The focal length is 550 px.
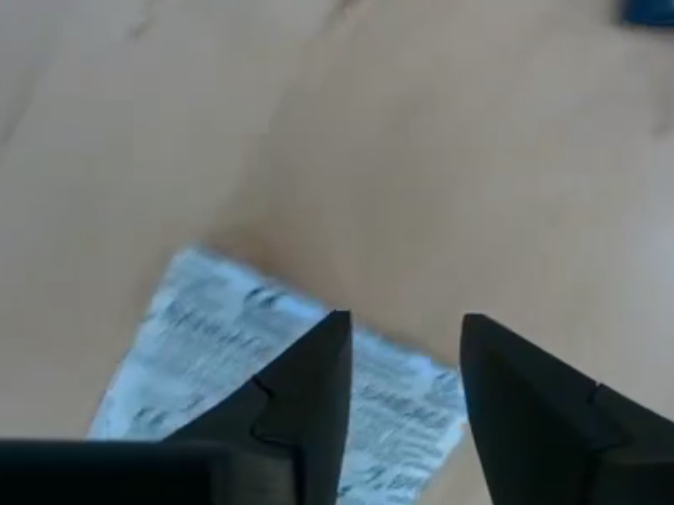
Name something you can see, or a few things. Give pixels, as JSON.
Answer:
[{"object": "clear packet", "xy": [215, 350]}]

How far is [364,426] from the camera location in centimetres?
14.9

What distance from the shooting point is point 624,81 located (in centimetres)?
13.9

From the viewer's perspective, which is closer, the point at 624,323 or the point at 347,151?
the point at 347,151

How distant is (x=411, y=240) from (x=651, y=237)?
71 millimetres

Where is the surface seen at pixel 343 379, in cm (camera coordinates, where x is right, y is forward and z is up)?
(0.1, 8.8, -2.0)

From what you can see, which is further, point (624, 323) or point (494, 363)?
point (624, 323)

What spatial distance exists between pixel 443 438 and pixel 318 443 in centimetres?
9.5

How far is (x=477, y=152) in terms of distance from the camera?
0.449ft

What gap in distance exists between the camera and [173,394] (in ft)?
0.452

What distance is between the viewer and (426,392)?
0.150 meters

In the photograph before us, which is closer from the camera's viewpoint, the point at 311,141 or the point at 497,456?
the point at 497,456

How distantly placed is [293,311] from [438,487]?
0.069m

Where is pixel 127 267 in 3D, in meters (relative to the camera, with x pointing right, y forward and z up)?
(-0.049, 0.129, -0.003)

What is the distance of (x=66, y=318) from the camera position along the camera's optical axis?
0.426ft

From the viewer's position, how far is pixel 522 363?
0.264 feet

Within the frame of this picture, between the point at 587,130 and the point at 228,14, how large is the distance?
0.309 ft

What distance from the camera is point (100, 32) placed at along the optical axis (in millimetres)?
117
